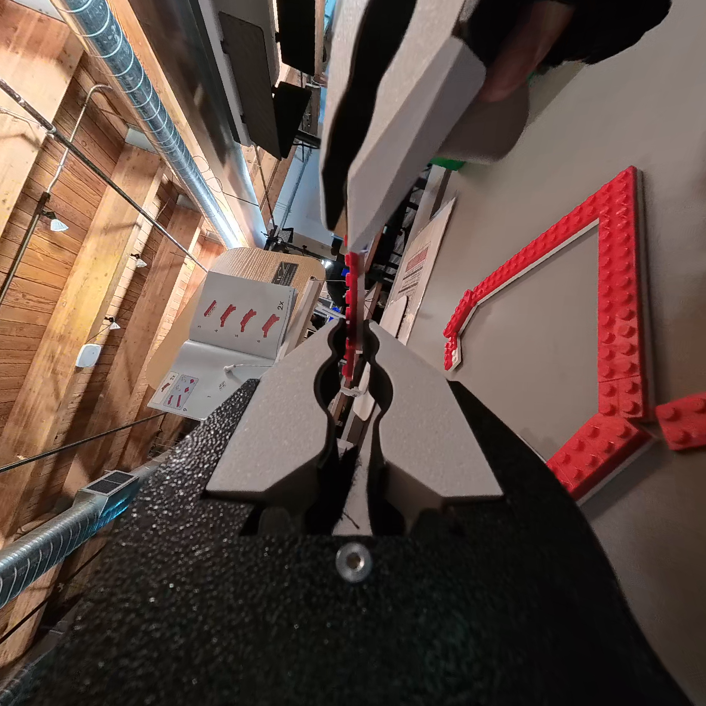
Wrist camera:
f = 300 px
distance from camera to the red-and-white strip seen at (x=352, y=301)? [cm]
13.3 cm

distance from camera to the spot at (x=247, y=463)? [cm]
6.9 cm

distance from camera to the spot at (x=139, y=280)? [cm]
411.1 cm

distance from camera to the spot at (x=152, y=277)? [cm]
422.7 cm

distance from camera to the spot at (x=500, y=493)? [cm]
6.4 cm

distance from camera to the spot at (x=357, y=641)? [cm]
4.2 cm

